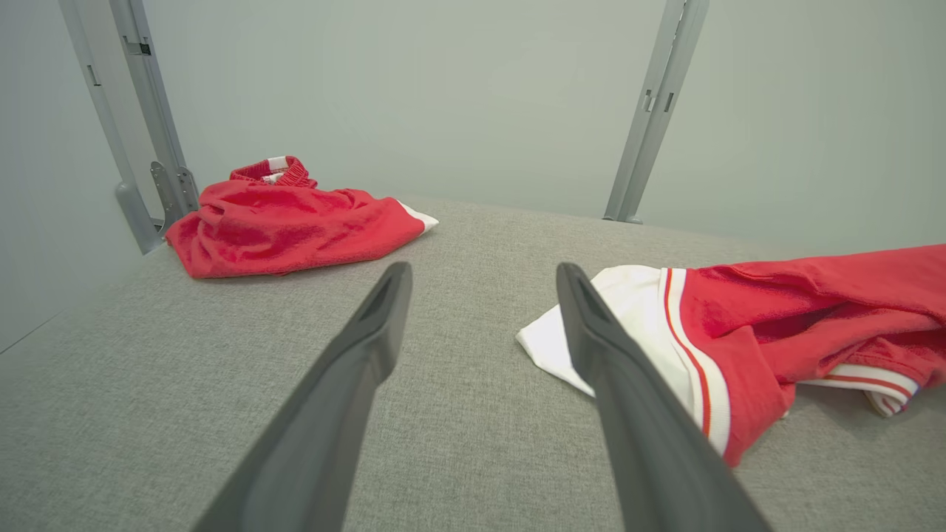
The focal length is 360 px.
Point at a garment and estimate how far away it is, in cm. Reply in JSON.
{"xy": [270, 226], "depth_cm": 28.2}
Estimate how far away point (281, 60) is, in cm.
59.0
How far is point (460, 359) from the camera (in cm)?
23.9
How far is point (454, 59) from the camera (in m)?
0.565
